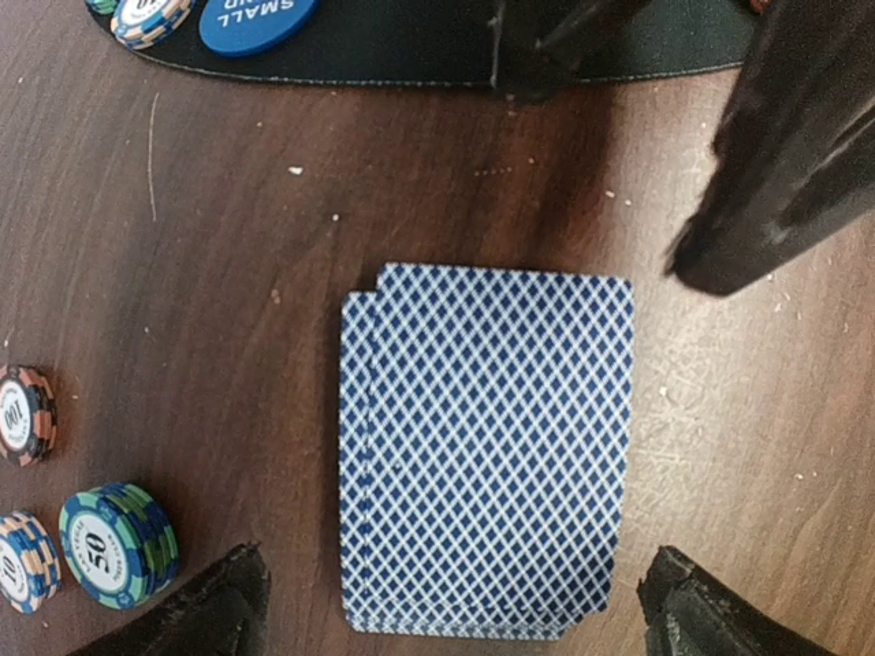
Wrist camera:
Q1. I want to point straight at the blue disc. In my camera view, up or down?
A1. Up.

Q2. is the blue disc left of the jaws
Return a boolean.
A2. True

Q3. How far forward must the end effector still travel before its fingertips draw level with the blue disc?
A3. 3.8 inches.

